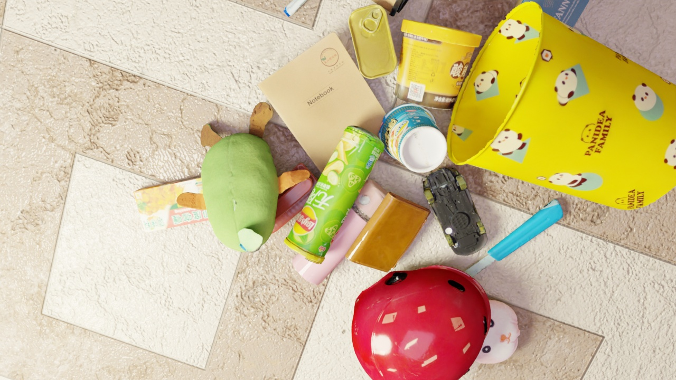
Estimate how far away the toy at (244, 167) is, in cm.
77.5
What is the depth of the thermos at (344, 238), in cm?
82.8
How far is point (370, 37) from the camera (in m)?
0.716
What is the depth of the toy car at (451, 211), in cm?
81.6
